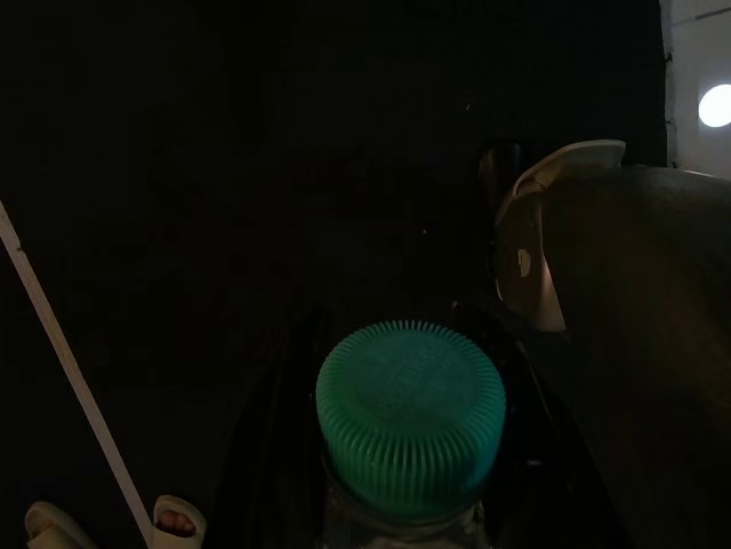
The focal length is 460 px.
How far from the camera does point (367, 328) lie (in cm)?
7.8

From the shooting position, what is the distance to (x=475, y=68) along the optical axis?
0.548 meters

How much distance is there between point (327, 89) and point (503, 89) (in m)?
0.218

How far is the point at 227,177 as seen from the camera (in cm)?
62.8

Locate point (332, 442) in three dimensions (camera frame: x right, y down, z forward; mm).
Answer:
(-5, 23, 64)

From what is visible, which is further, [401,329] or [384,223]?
[384,223]

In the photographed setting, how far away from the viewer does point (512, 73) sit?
0.542m

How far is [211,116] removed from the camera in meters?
0.605

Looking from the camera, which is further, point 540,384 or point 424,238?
point 424,238

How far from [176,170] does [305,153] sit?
18.8 cm

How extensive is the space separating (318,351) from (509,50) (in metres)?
0.569

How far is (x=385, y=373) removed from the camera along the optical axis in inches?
2.75

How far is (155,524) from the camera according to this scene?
821 mm

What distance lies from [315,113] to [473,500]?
0.582 meters

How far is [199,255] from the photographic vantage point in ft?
2.204

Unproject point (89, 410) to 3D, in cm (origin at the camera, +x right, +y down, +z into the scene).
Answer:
(-47.8, 22.7, 77.8)

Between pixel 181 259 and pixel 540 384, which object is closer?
pixel 540 384

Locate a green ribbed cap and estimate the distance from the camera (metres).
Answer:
(411, 416), 0.064 metres
